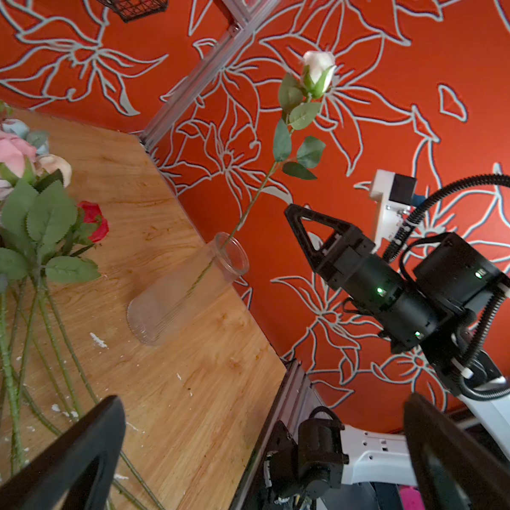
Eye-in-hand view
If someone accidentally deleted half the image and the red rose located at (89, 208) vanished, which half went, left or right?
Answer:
Left.
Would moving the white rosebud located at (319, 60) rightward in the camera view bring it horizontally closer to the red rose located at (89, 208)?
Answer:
No.
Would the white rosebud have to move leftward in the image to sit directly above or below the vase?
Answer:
Yes.
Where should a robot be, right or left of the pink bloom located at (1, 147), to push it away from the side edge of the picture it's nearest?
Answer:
Left.
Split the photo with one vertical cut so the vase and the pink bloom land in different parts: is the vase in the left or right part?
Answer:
Right.
